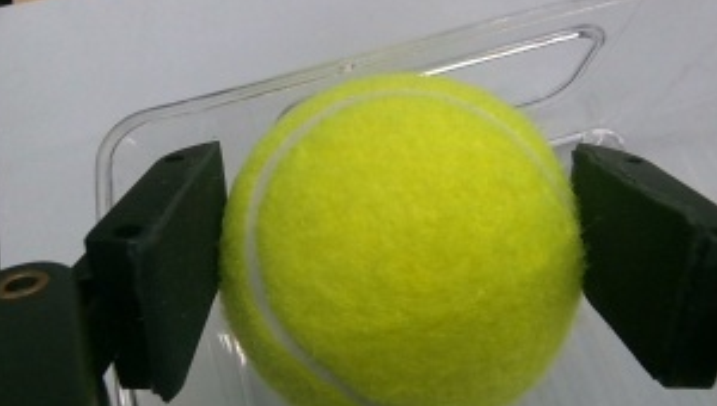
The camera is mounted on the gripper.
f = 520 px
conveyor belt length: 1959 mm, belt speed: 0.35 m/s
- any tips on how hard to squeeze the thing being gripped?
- Use a firm but moderate grip, since it's soft enough to compress a bit and round enough to roll out if held off-center.
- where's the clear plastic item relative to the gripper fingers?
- The clear plastic item is behind the gripper fingers, lying on the pale surface.
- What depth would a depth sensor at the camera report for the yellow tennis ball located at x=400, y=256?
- 3.3 inches
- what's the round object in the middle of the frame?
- a tennis ball
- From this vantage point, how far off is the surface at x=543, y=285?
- 3.5 inches
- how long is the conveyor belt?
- The conveyor belt is 1959 mm long.
